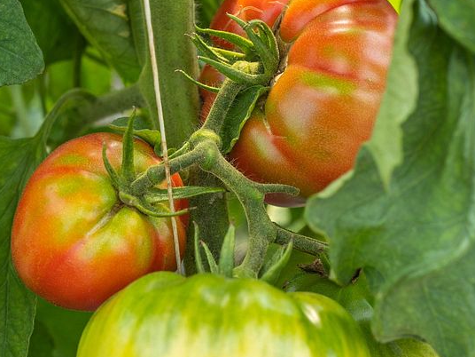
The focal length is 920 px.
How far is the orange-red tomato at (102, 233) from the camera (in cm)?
46.5
